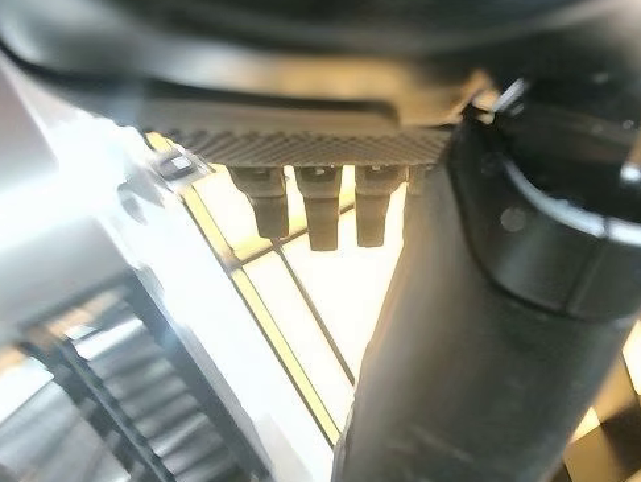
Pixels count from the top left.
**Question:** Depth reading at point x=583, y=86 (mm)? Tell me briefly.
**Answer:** 48 mm.

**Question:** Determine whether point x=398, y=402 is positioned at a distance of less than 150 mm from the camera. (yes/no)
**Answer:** Yes.

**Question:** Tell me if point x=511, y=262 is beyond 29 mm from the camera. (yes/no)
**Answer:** Yes.

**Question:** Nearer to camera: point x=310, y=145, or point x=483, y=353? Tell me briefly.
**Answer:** Point x=483, y=353.

